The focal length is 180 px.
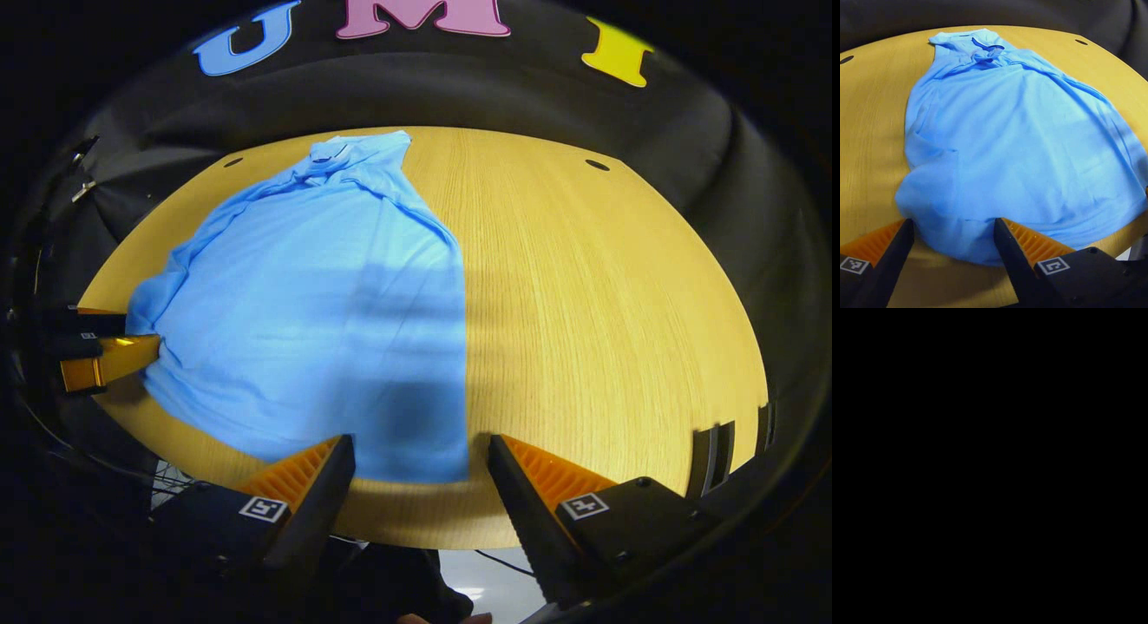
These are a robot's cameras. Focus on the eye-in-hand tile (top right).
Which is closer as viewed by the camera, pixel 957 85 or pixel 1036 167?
pixel 1036 167

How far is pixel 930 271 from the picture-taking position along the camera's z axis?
10.9 cm

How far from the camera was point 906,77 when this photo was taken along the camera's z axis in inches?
9.97

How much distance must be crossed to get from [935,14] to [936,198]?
24.45 inches

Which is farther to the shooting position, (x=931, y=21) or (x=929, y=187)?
(x=931, y=21)

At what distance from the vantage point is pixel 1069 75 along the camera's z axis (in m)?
0.313

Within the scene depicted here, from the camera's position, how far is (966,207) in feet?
0.471

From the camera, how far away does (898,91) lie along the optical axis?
0.752 ft

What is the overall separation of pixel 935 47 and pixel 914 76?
15.3 centimetres

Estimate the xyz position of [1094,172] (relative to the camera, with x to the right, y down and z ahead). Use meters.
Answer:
(0.119, 0.025, 0.182)

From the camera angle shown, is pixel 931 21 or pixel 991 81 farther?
pixel 931 21

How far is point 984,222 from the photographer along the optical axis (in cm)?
14.0

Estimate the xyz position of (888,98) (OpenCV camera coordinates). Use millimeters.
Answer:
(-156, -96, 218)

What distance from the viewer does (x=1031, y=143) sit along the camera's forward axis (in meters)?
0.190

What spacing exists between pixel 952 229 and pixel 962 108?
0.157 m

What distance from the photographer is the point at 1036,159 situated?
18.0cm

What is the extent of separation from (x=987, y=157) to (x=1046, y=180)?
6.5 cm

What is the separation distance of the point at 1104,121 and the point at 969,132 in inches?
8.01

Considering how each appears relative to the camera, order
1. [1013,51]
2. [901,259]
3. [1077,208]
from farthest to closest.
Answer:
1. [1013,51]
2. [1077,208]
3. [901,259]

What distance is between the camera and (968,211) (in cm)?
14.2

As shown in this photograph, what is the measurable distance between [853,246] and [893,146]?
0.131 meters

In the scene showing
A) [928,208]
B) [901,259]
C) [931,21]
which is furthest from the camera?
[931,21]

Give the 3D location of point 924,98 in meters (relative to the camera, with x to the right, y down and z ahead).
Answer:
(-0.091, -0.085, 0.213)
